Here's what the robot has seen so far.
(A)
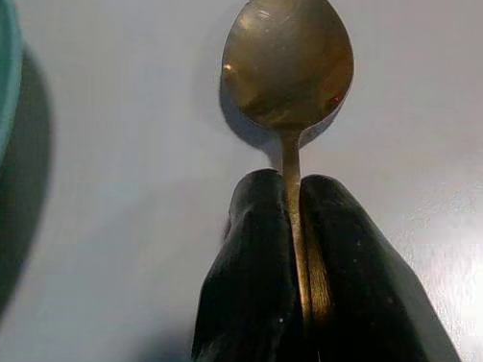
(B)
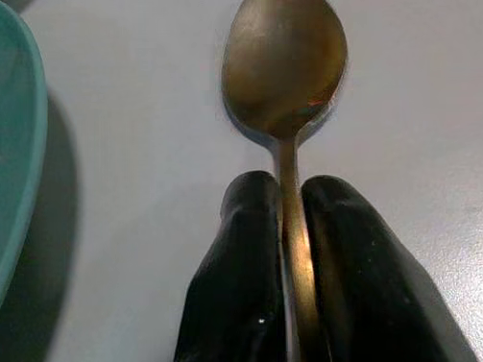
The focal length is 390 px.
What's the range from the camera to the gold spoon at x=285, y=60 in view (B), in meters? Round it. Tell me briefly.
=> The depth is 0.12 metres.
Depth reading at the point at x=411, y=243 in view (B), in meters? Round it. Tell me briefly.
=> It's 0.10 metres away.
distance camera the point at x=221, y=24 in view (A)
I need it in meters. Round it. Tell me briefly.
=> That's 0.14 metres.
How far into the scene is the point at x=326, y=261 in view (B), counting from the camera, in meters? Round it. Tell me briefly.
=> About 0.07 metres.
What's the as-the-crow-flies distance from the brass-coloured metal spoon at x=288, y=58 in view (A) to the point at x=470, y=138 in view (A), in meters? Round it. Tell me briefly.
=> Close to 0.06 metres.
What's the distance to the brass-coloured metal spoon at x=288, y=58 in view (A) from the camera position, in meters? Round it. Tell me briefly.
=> 0.12 metres from the camera.
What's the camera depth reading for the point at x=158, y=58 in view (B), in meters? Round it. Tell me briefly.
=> 0.14 metres from the camera.
